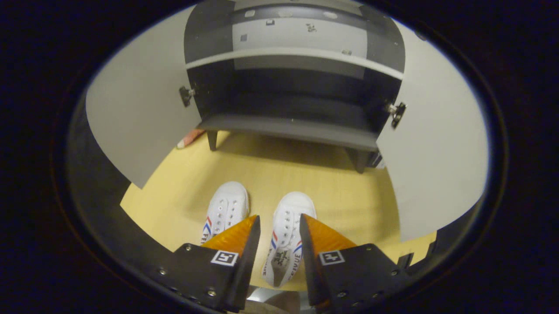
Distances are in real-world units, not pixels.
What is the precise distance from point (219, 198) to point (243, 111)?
26.7 centimetres

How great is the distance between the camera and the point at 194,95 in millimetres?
260

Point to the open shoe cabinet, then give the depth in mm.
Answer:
[292, 128], 298 mm

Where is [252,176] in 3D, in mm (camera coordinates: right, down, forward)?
(-72, 49, 353)

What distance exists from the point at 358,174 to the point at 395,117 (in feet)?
0.69

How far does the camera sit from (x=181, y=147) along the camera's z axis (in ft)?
1.47

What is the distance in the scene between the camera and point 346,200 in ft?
0.96

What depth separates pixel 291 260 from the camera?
179 mm

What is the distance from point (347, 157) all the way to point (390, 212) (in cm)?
23.2

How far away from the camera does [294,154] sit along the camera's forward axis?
0.41 m

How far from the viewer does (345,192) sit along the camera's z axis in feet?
1.01

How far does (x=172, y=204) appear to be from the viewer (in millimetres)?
282

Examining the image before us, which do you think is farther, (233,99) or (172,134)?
(233,99)

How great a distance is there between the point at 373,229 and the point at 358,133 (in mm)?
263

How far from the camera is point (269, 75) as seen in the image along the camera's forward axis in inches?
17.10

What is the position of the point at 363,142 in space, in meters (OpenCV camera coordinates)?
(0.182, -0.045, 0.267)

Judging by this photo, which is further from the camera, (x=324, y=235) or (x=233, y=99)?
(x=233, y=99)

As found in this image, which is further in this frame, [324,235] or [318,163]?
[318,163]
